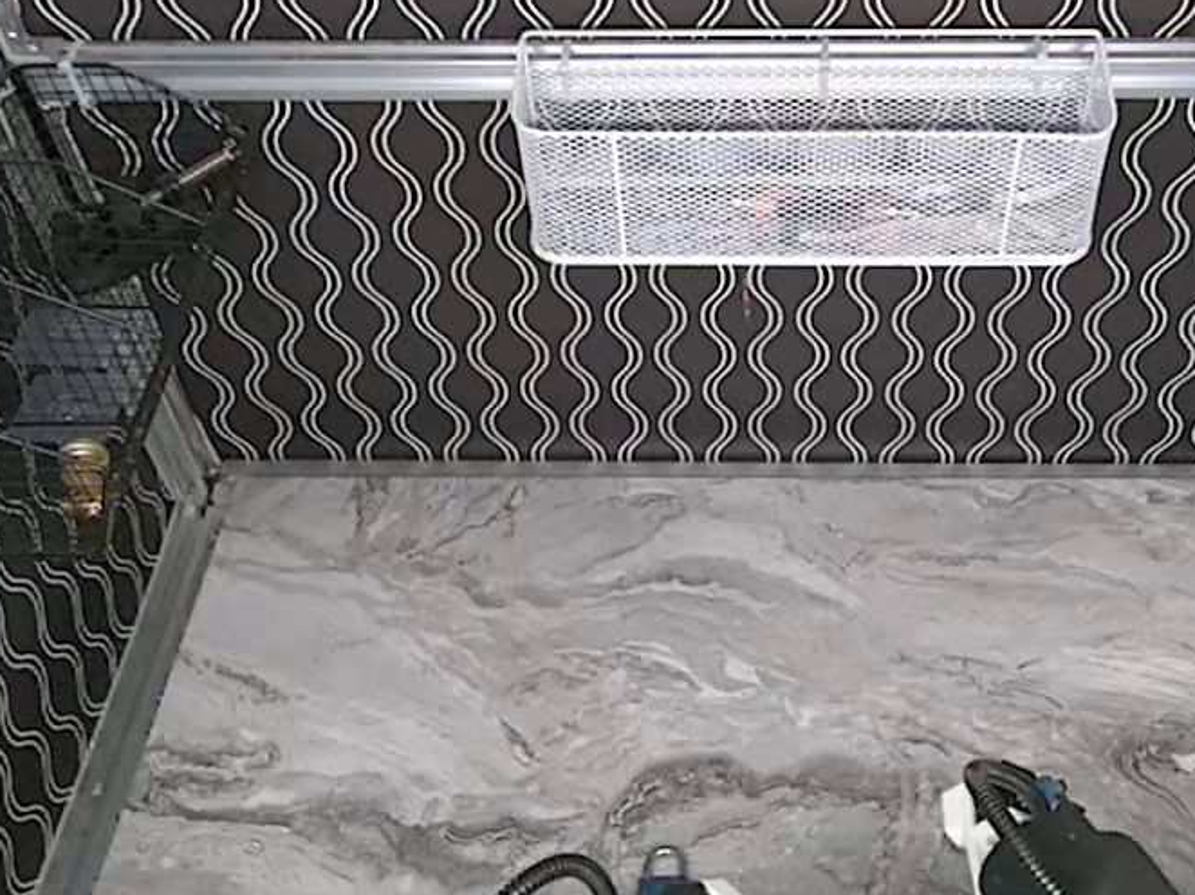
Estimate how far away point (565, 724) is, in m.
1.05
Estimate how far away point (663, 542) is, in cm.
117.9
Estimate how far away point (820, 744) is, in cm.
104.7
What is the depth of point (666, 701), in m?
1.07
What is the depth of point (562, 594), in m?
1.13
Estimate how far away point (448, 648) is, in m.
1.10
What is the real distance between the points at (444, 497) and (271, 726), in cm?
26.2
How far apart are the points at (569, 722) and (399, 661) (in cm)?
15.7
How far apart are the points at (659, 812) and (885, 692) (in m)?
0.21
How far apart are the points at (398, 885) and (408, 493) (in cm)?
38.6
